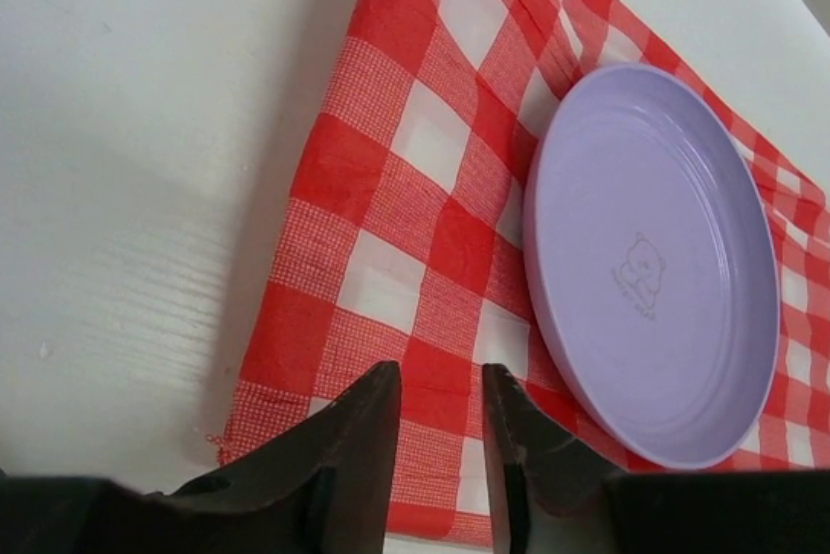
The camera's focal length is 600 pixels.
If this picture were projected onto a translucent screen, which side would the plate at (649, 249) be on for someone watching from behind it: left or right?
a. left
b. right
a.

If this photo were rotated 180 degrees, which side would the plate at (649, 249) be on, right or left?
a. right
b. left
b.

